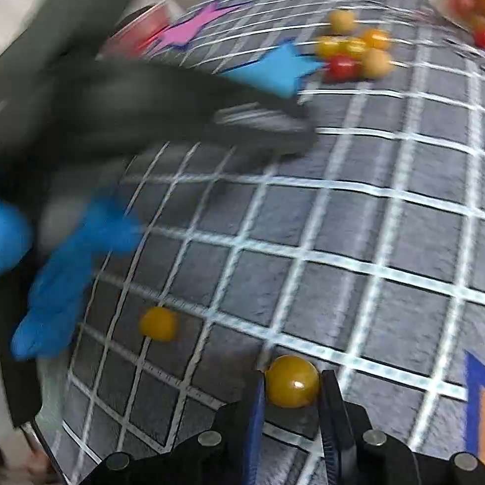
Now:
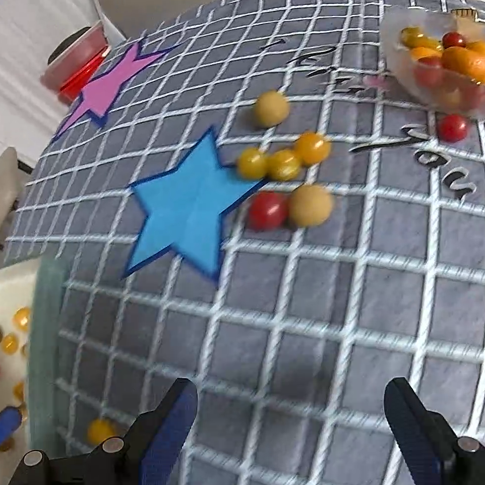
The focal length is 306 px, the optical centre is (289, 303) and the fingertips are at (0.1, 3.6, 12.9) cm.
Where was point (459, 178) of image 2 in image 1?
out of view
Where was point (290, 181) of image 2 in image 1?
[360, 55]
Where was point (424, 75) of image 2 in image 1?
[461, 0]
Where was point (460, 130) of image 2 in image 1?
out of view
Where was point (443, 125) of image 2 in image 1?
[477, 39]
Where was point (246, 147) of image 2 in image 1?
[320, 45]
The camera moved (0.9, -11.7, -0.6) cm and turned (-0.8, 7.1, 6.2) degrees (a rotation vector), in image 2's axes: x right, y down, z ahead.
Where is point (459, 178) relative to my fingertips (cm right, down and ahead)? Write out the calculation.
In image 1: out of view, so can't triangulate
Depth by eye ~ 15.7 cm
Right of the camera ~ 10.5 cm
Down from the camera ~ -7.8 cm
Offset = (right, down, depth) - fingertips = (10.5, -7.8, 15.7) - (0.1, 3.6, 12.9) = (10.4, -11.4, 2.8) cm
Would closing now pinch that exact spot? no
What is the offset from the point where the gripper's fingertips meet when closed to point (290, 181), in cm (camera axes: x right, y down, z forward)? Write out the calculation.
In image 1: (360, 55)
Lens distortion: too large to triangulate
Depth by eye ~ 18.3 cm
Right of the camera ~ 0.0 cm
Down from the camera ~ -7.7 cm
Offset = (right, down, depth) - fingertips = (0.0, -7.7, 18.3) - (0.1, 3.6, 12.9) = (-0.1, -11.3, 5.4) cm
Would closing now pinch that exact spot? no
